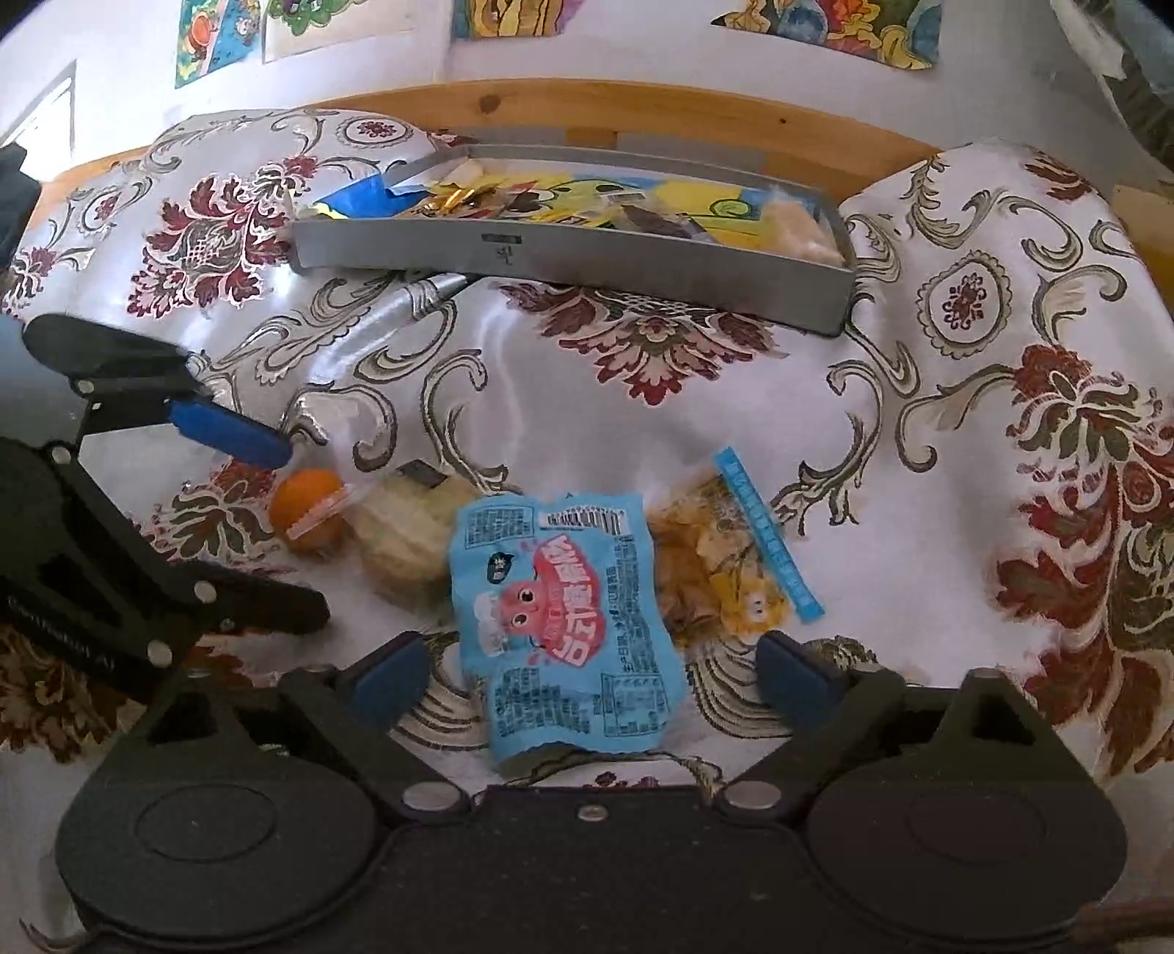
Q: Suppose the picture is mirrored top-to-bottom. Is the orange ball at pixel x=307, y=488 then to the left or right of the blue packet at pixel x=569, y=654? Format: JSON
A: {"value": "left"}
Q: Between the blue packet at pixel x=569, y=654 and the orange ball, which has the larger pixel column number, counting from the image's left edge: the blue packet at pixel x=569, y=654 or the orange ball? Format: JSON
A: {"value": "the blue packet"}
